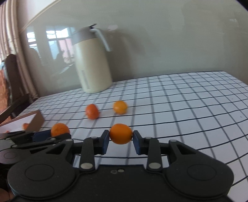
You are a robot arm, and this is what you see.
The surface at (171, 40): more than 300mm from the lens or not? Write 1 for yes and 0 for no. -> 1
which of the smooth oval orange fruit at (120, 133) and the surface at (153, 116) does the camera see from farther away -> The surface at (153, 116), by depth.
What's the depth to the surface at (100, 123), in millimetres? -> It's 279mm away.
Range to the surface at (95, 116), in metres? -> 0.287m.
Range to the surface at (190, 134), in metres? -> 0.181m or so.
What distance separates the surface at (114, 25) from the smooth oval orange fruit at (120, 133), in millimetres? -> Straight line: 499mm.
